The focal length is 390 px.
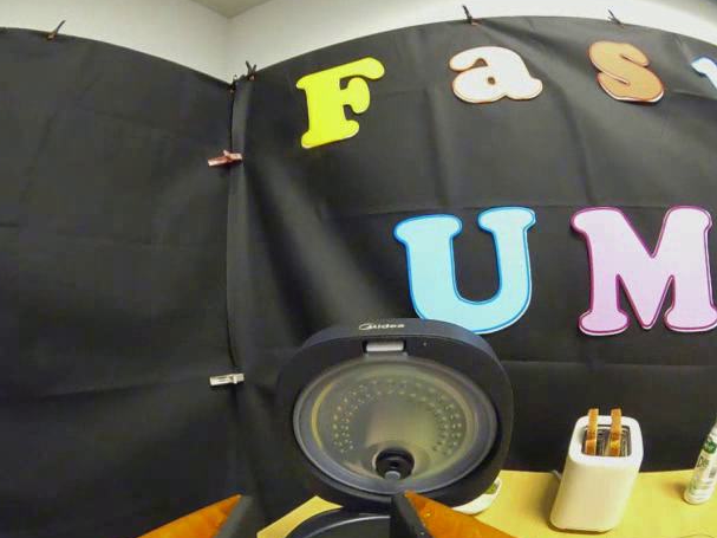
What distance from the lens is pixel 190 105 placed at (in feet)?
3.318

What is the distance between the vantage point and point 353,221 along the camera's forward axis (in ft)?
3.140

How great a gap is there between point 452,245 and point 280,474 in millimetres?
857

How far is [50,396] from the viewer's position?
0.540m

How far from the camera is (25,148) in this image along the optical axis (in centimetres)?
55.7

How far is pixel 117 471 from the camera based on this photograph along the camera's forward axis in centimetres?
61.5

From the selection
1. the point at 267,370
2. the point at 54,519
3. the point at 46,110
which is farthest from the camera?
the point at 267,370

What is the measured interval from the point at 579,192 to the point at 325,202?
2.092 ft

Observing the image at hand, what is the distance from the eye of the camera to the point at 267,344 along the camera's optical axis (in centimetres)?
100.7

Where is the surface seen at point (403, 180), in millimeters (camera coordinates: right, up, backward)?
(114, 253, -919)

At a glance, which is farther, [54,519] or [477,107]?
[477,107]

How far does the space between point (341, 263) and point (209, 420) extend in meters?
0.600

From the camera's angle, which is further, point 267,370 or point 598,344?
point 267,370

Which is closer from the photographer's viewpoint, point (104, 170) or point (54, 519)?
point (54, 519)

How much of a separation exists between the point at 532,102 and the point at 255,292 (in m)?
0.955

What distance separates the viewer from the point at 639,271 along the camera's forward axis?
0.652 metres

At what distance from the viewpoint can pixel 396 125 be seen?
0.946m

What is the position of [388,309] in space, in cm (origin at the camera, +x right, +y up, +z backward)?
(7.2, -10.8, -90.1)

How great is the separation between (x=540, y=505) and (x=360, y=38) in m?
1.454

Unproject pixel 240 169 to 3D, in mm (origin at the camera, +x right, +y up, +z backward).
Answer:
(-360, 365, -1116)

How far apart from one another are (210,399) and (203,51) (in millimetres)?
1432

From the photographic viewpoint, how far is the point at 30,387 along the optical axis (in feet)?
1.661

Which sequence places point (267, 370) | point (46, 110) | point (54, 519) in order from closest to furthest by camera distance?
point (54, 519) → point (46, 110) → point (267, 370)
